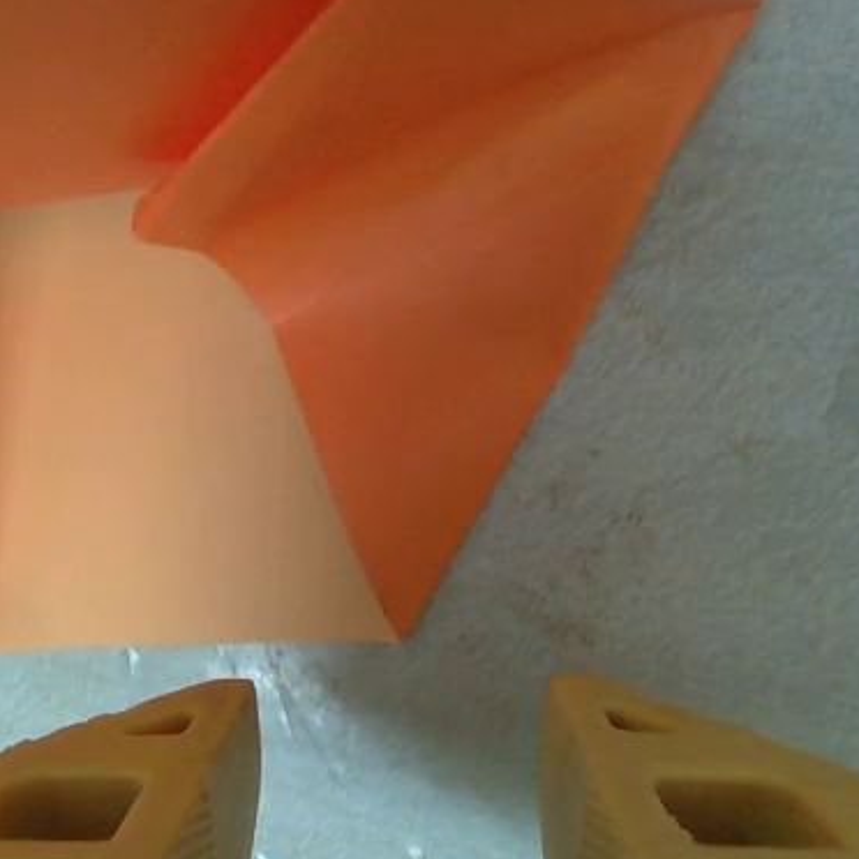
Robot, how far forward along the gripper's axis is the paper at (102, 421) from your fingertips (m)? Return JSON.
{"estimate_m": 0.030}
